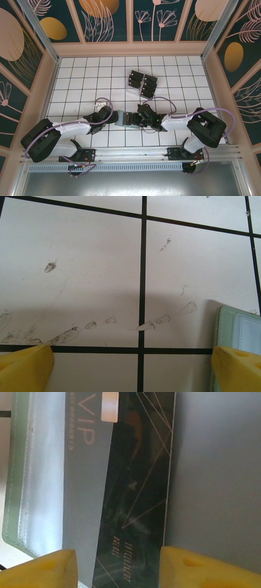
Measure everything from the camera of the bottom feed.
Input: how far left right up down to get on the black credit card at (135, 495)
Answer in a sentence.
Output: The move is 0.6 centimetres to the right and 0.9 centimetres up.
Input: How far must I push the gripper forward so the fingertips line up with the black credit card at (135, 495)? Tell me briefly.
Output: Around 2.4 centimetres to go.
